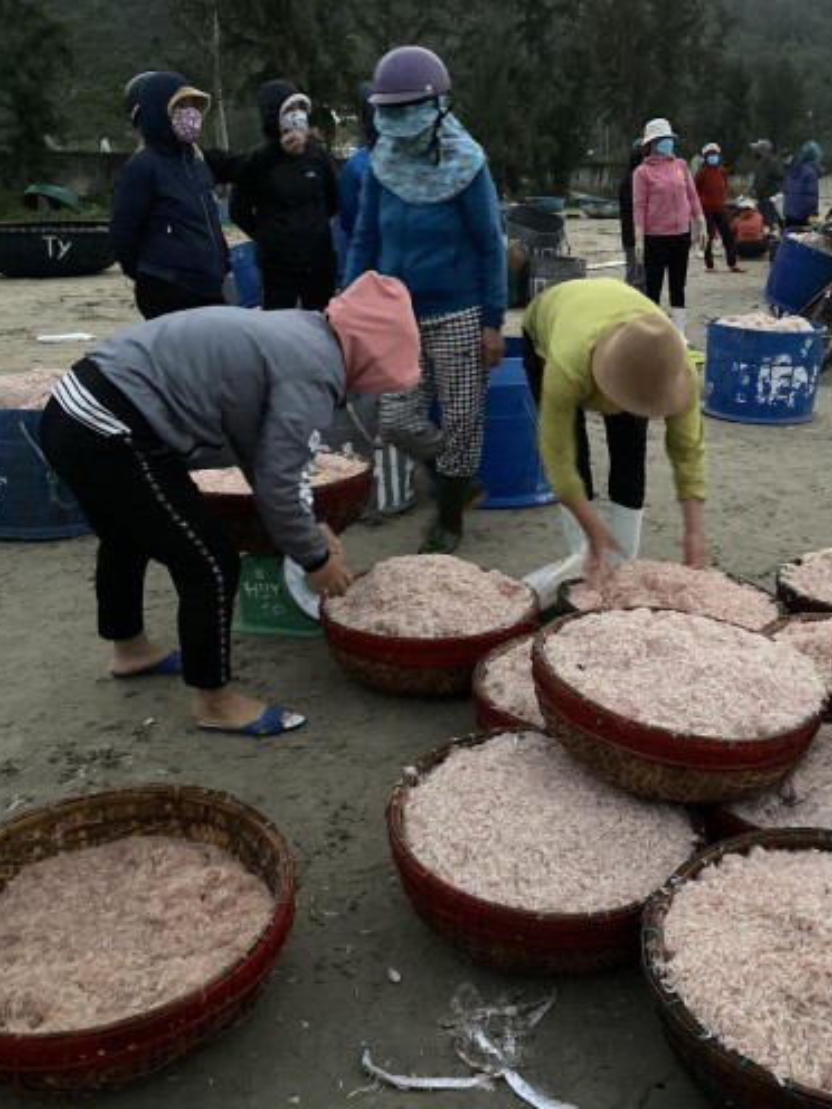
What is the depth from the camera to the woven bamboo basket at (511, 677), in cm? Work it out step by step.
Edge pixels: (521, 636), (521, 728)
Actual span across the view ~ 25.1 cm
Apparent span = 728 - 636 = 92 px
Focal length ~ 1010 px
Distance = focal length * actual span / apparent span = 1010 * 25.1 / 92 = 275.6 cm
